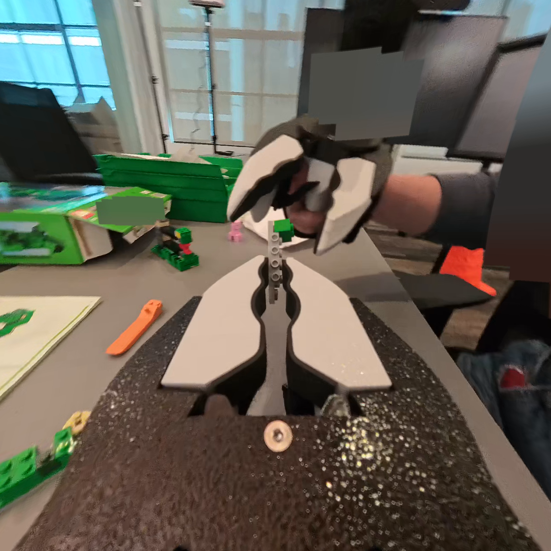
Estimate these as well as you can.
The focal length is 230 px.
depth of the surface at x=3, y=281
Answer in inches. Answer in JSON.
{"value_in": 11.8}
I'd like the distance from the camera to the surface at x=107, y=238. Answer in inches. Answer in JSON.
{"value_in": 14.2}
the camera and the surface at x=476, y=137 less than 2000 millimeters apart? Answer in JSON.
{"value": true}
